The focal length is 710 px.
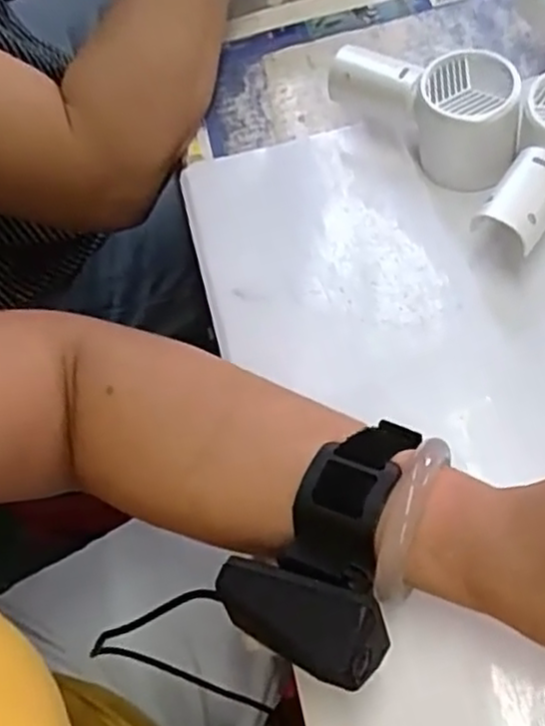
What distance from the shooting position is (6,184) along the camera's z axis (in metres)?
0.44

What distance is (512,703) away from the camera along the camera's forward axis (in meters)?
0.28

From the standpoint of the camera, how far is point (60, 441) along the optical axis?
1.105 ft

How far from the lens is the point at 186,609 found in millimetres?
516

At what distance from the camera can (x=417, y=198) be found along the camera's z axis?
0.42 m

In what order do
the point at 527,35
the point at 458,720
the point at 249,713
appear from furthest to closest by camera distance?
the point at 249,713
the point at 527,35
the point at 458,720

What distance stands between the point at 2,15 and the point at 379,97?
32.1 cm

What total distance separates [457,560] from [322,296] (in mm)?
191

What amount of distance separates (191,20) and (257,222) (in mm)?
124

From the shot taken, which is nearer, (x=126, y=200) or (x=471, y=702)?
(x=471, y=702)

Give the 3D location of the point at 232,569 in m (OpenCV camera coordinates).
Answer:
(-0.014, 0.086, 0.297)

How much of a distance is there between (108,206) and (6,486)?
191 mm

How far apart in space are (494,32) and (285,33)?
145mm

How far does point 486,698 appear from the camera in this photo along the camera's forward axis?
28.4cm

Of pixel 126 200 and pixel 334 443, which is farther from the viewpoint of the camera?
pixel 126 200

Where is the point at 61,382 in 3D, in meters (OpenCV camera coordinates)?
(-0.087, 0.010, 0.331)

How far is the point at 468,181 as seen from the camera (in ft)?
1.35

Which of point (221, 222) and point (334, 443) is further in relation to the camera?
point (221, 222)

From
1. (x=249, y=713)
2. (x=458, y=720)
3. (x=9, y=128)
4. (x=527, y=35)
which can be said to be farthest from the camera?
(x=249, y=713)

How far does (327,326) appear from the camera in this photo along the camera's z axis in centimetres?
39.4

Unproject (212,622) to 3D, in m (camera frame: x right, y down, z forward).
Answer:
(-0.039, 0.187, 0.519)

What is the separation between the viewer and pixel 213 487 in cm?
30.4
